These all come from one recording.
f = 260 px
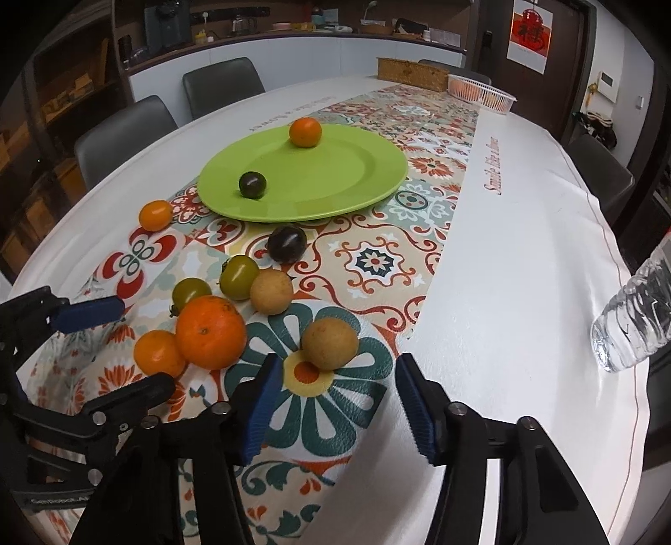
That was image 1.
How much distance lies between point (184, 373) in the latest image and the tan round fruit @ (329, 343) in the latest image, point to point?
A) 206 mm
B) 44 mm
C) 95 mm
C) 95 mm
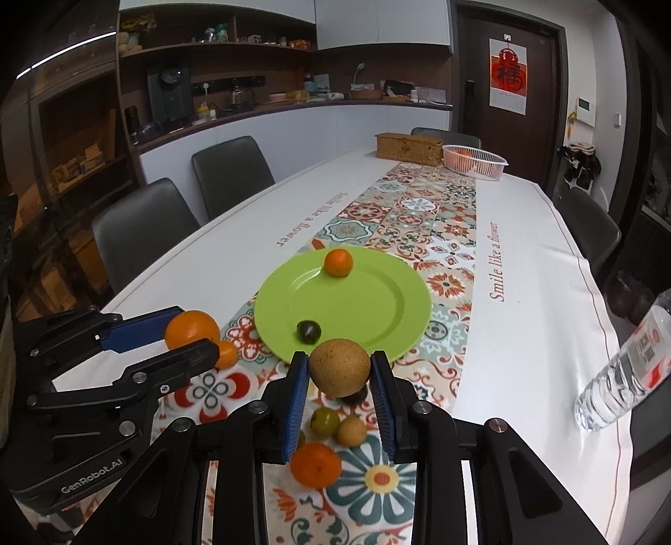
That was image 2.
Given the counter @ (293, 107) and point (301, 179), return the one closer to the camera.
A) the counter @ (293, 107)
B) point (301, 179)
B) point (301, 179)
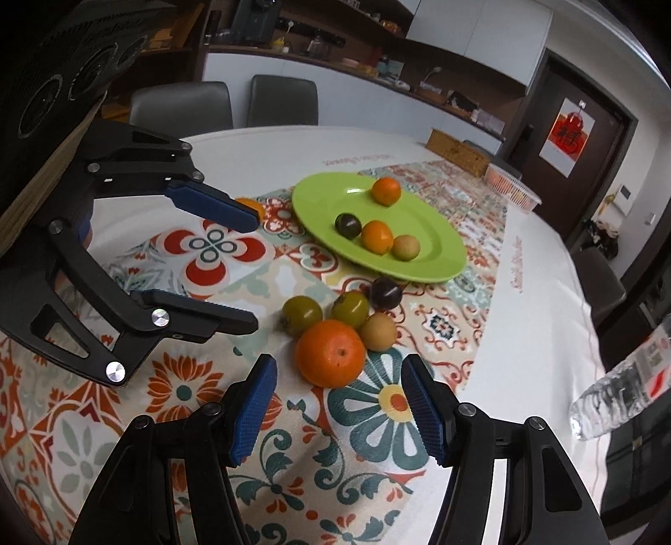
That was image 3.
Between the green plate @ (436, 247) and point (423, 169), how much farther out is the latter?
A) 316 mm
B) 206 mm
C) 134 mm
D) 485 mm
A) 316 mm
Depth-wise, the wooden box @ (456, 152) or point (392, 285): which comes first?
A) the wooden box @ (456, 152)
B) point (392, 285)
B) point (392, 285)
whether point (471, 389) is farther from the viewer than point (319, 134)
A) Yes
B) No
B) No
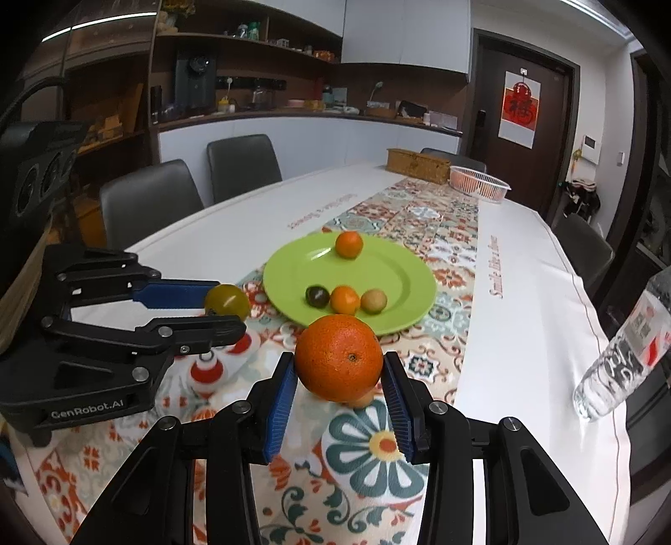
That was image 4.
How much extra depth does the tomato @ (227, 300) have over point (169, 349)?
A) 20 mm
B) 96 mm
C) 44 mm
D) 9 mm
C) 44 mm
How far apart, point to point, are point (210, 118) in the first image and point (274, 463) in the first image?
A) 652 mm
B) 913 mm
A) 652 mm
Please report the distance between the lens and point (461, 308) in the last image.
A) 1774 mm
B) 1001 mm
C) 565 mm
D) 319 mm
D) 319 mm
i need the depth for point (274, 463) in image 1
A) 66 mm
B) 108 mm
B) 108 mm
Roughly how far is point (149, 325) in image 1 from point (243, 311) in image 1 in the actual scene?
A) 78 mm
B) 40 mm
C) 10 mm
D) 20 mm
A) 78 mm
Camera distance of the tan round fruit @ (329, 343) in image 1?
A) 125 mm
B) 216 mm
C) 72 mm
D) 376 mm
A) 125 mm
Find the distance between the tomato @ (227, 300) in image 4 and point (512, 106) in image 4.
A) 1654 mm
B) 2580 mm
B) 2580 mm
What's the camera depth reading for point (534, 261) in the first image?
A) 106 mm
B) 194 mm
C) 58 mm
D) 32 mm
B) 194 mm
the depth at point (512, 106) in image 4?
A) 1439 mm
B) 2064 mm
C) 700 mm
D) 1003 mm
A) 1439 mm
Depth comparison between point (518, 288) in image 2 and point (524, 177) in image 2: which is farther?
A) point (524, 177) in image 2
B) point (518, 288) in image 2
A) point (524, 177) in image 2
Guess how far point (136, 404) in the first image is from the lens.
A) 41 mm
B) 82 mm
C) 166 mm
B) 82 mm
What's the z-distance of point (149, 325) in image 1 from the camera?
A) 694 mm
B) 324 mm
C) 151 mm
C) 151 mm
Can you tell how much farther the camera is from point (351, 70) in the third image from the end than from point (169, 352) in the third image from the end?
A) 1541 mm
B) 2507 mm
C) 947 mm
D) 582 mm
A) 1541 mm
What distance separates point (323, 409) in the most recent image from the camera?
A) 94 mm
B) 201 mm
B) 201 mm
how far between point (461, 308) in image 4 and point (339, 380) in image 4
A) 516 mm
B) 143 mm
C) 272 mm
C) 272 mm
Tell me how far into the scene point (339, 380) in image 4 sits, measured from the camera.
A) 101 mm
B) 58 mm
A) 101 mm
